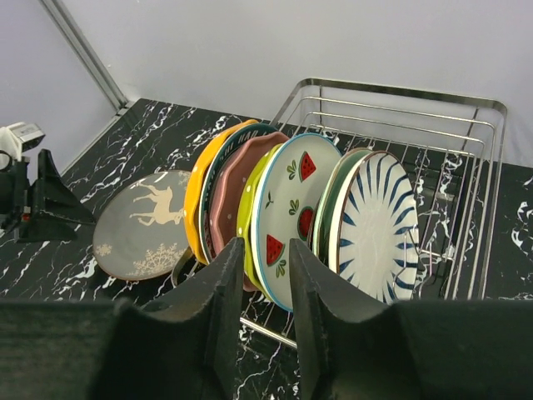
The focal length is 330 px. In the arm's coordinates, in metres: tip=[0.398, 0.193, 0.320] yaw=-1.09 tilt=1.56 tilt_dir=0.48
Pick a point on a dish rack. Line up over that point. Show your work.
Dish rack: pixel (400, 92)
Going straight down, the gripper lands at: (318, 382)
Offset right in the picture ~ 0.172 m
Offset up in the picture ~ 0.360 m
Picture right, in the arm's axes = (cos(yaw), sin(yaw)) = (cos(-1.09), sin(-1.09)) = (0.462, -0.887)
Picture up, in the arm's axes = (-sin(yaw), cos(yaw)) = (0.887, 0.462)
Move = offset right * picture right + offset up * picture up = 0.172 * (0.462, -0.887) + 0.360 * (0.887, 0.462) = (0.399, 0.014) m
New position = tip + move = (0.398, 0.193) + (0.399, 0.014) = (0.797, 0.207) m
Length of the move = sqrt(0.399**2 + 0.014**2) = 0.399 m
Lined up already (within 0.02 m)? 0.399 >= 0.02, so no
